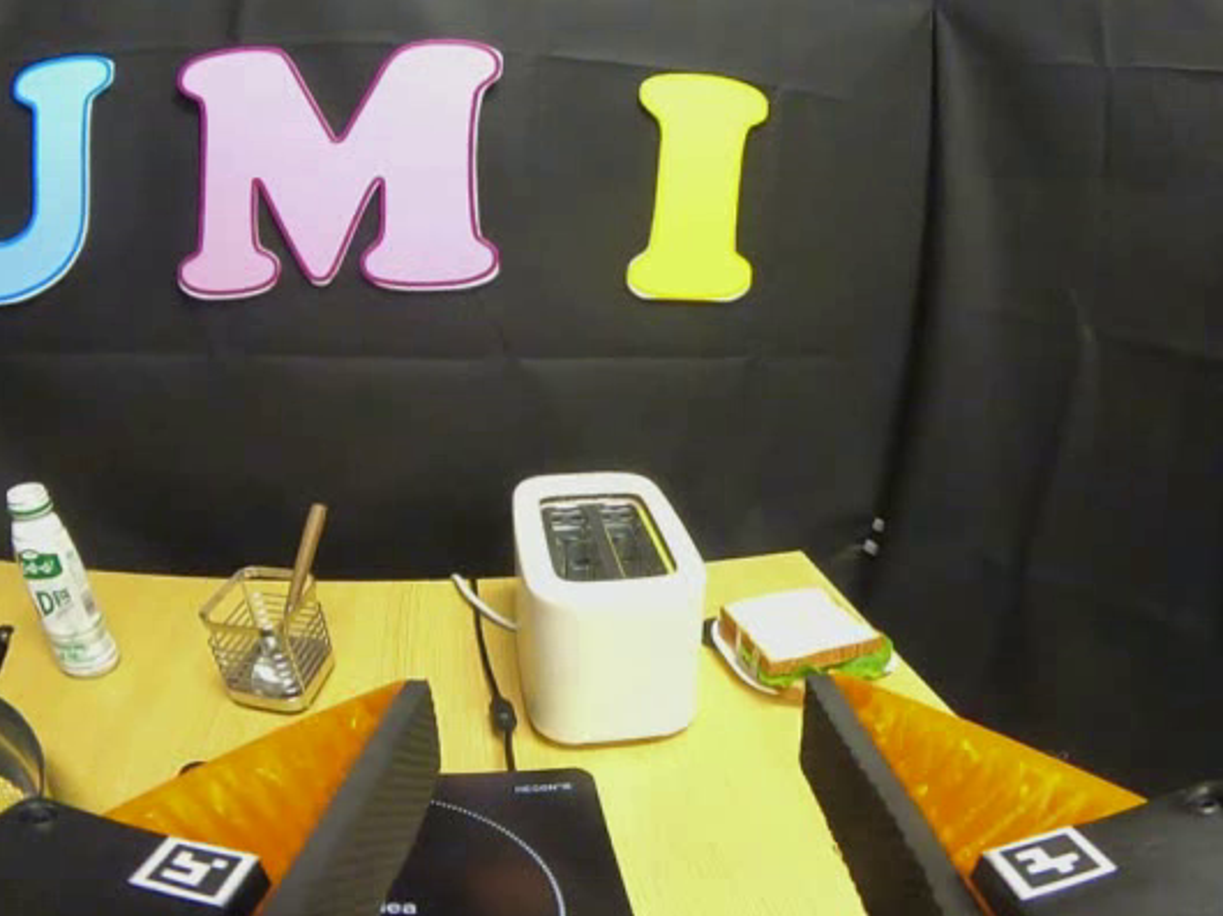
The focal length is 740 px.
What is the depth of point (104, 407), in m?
0.742
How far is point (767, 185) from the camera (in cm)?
92.5
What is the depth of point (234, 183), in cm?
73.9
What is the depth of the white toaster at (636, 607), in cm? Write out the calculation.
True span ≈ 12.3 cm
Edge pixels: (517, 610), (702, 606)
Apparent span = sqrt((702 - 517)^2 + (610 - 606)^2) = 185 px
Distance = focal length * true span / apparent span = 740 * 12.3 / 185 = 49.2 cm
